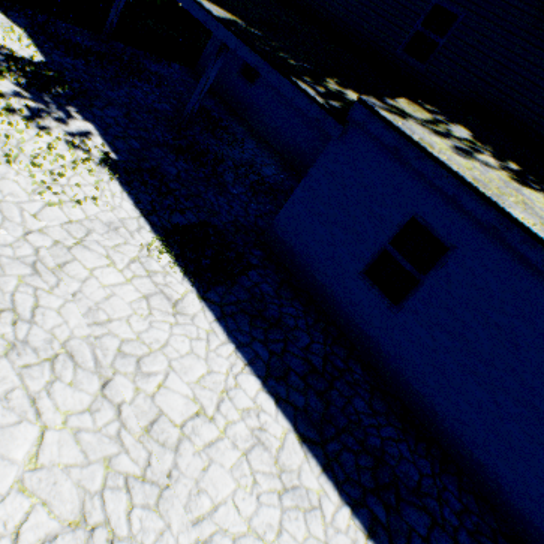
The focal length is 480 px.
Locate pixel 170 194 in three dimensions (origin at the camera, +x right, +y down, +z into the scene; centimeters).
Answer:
(-206, -158, 938)

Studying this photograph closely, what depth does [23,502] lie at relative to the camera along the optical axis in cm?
397

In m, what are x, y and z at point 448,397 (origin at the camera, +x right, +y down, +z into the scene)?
(2.82, 1.99, 8.12)

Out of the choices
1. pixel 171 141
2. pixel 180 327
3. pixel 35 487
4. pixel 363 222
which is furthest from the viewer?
pixel 171 141

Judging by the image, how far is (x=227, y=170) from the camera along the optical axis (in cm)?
1214

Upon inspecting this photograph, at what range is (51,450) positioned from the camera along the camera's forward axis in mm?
4418

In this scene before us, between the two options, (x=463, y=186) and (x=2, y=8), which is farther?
(x=2, y=8)

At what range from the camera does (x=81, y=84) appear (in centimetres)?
1104

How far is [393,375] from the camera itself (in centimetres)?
866

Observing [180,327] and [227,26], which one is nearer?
[180,327]

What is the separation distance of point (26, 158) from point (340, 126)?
558cm

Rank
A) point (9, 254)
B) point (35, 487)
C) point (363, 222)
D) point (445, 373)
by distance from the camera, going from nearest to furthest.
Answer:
point (35, 487)
point (9, 254)
point (445, 373)
point (363, 222)

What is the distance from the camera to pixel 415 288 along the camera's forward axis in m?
8.37

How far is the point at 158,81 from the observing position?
14541mm

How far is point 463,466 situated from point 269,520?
13.6 ft

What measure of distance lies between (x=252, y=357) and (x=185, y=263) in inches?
77.8

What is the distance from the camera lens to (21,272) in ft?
18.8

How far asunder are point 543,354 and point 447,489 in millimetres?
2405

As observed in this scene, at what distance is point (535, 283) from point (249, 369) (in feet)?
14.2

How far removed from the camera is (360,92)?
10654 mm

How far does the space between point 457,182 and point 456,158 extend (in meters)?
0.66

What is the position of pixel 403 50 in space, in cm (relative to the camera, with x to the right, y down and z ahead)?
(376, -643, 1370)

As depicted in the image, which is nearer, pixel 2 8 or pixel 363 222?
pixel 363 222
